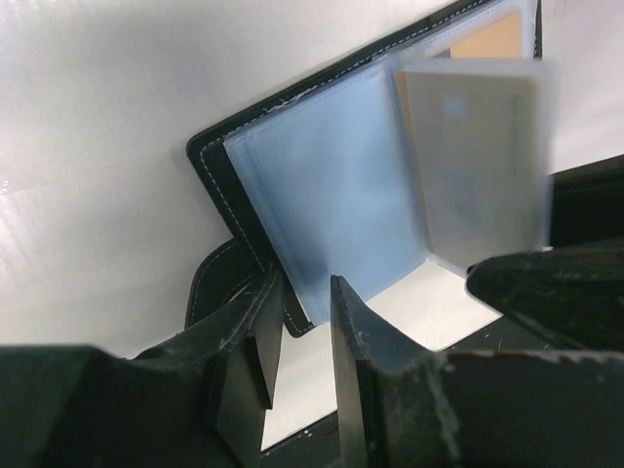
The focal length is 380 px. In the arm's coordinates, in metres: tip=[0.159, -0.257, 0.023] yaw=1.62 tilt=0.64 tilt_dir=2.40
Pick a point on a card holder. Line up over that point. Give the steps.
Card holder: at (210, 171)
Spot straight below the gripper: (298, 272)
Offset right in the picture ≈ -0.029 m
Offset up in the picture ≈ 0.044 m
Picture right, in the arm's axes = (cos(yaw), sin(yaw)) = (cos(1.62), sin(1.62)) = (-0.049, 0.999)
Picture up, in the arm's axes = (-sin(yaw), cos(yaw)) = (-0.999, -0.049)
Move = offset right × picture right + offset up × picture up = -0.029 × (-0.049, 0.999) + 0.044 × (-0.999, -0.049) = (-0.043, -0.031) m
Goal = tip + move = (0.159, -0.257) + (-0.043, -0.031) = (0.116, -0.288) m
Distance to move = √((-0.043)² + (-0.031)²) = 0.053 m
Already lined up (within 0.02 m)? 0.053 ≥ 0.02, so no
